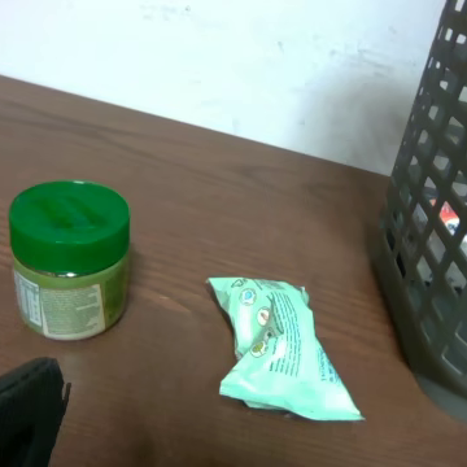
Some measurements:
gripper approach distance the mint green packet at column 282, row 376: 10.9 centimetres
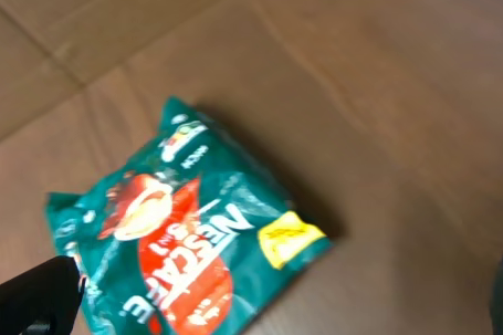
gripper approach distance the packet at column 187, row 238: 16.6 centimetres
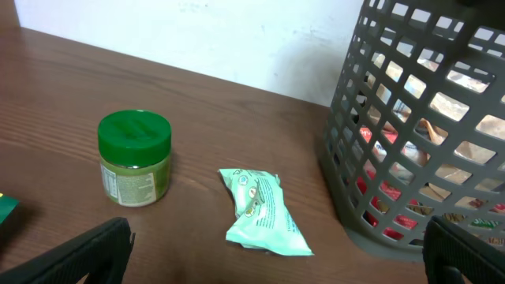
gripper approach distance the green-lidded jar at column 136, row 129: 15.4 centimetres
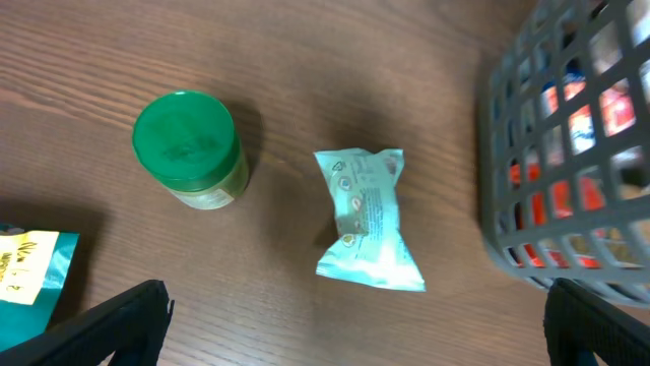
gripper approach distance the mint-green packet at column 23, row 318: 8.1 centimetres
